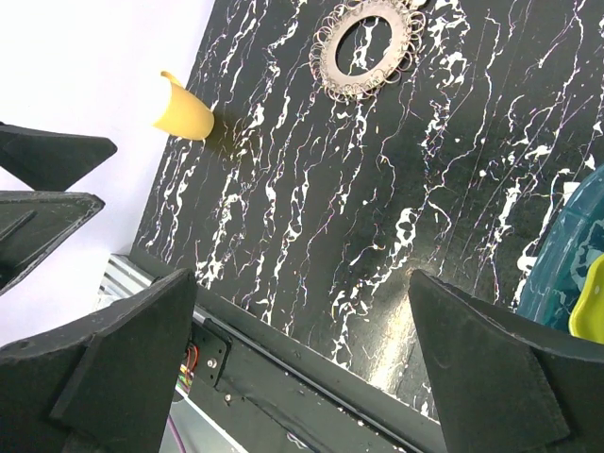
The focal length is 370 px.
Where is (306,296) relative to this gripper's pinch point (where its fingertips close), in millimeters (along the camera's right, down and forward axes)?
(2, 67, 334)

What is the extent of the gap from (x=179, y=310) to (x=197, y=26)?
0.825 meters

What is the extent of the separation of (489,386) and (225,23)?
0.782m

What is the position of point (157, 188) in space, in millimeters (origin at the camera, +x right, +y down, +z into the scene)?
(-296, -84, 733)

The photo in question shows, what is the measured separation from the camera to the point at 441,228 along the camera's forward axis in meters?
0.399

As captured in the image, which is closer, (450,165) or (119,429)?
(119,429)

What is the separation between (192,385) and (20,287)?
1.292 ft

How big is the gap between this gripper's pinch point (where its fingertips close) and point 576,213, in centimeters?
23.0

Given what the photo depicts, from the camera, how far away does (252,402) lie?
49.7 cm

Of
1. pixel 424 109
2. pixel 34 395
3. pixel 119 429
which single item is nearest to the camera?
pixel 34 395

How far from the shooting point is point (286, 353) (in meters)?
0.491

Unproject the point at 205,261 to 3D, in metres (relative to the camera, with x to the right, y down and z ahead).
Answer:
(-0.165, 0.052, 0.608)

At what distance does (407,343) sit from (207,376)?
0.312 metres

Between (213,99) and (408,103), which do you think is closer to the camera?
(408,103)

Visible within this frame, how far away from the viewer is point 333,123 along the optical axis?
50.9 cm

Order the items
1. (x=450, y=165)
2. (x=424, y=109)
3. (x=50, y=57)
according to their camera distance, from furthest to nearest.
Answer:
(x=50, y=57), (x=424, y=109), (x=450, y=165)

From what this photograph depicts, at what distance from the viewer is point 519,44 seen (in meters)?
0.388

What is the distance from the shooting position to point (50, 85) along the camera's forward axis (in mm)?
624

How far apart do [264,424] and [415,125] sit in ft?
1.385

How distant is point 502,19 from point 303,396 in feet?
1.620

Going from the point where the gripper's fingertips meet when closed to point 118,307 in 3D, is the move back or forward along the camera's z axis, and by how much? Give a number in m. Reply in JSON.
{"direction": "back", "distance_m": 0.047}

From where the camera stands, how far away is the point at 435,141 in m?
0.421

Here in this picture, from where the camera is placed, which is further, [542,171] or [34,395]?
[542,171]

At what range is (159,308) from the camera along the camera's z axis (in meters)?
0.112

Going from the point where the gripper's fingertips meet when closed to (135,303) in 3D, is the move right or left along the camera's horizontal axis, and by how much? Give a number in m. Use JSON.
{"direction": "left", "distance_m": 0.047}

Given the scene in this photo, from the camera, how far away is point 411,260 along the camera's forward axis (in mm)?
412

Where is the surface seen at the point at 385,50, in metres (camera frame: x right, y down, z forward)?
(0.105, -0.237, 0.484)
